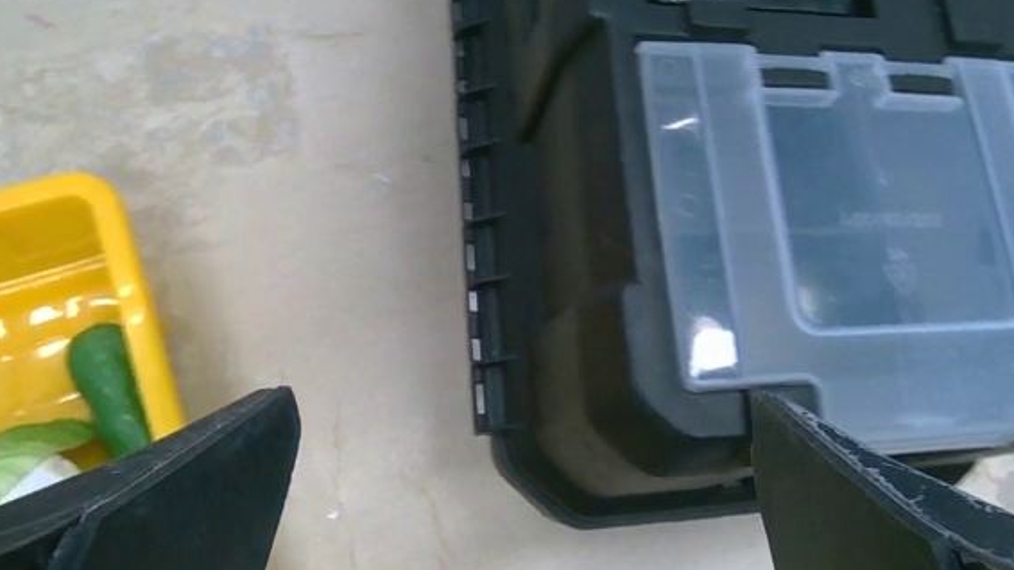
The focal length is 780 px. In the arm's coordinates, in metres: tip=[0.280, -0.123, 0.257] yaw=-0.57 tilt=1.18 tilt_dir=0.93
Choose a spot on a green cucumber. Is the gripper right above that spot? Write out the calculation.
Green cucumber: pixel (99, 364)
Going straight down, the gripper lands at: (444, 494)
Offset right in the image ~ -0.151 m
Offset up in the image ~ 0.047 m
Image right, in the arm's axes = (cos(yaw), sin(yaw)) = (cos(-0.57), sin(-0.57)) = (0.842, -0.540)
Image up, in the arm's axes = (-sin(yaw), cos(yaw)) = (0.540, 0.842)
Move = offset right * image right + offset up * image up = -0.151 * (0.842, -0.540) + 0.047 * (0.540, 0.842) = (-0.102, 0.121) m
Goal = tip + move = (0.280, -0.123) + (-0.102, 0.121) = (0.178, -0.002) m
Length of the move = sqrt((-0.102)**2 + 0.121**2) = 0.158 m
Lined up (within 0.02 m)? 0.158 >= 0.02, so no
